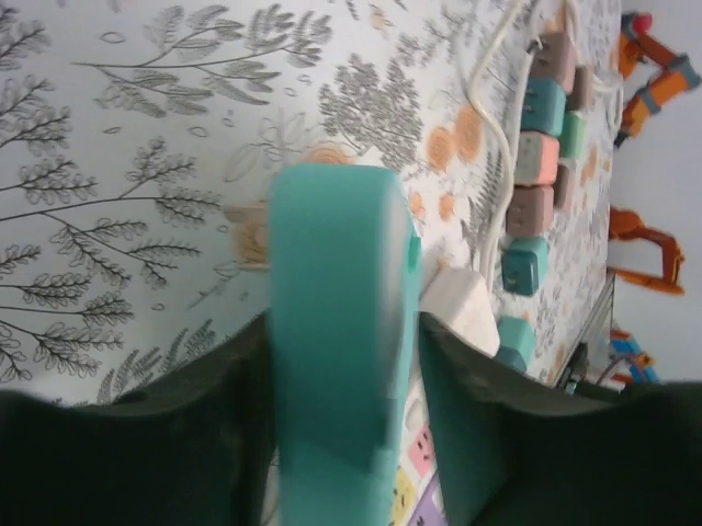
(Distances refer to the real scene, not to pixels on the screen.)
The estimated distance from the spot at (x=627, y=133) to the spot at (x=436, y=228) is 597 millimeters.
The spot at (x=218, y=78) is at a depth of 157 millimeters.
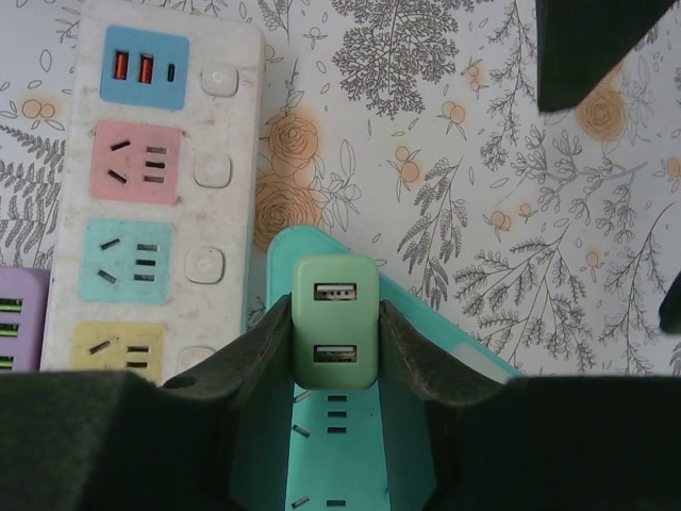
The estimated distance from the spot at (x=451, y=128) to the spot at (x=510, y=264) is 87 millimeters.
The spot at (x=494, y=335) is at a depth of 240 millimeters.
